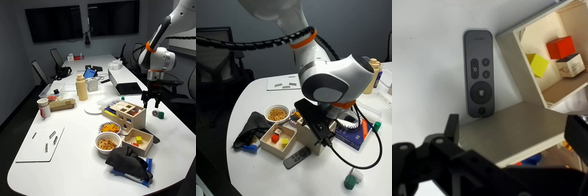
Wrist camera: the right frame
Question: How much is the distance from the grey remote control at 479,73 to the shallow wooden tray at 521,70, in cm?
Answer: Around 6 centimeters.

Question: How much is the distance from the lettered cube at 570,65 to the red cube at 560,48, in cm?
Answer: Around 4 centimeters.

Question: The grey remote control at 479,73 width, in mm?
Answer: Around 48 millimeters across.

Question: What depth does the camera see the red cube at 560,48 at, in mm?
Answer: I'd estimate 329 millimeters.

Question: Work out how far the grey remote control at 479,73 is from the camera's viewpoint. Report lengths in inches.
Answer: Depth: 13 inches.

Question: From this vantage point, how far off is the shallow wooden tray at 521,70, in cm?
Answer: Somewhere near 31 centimeters.

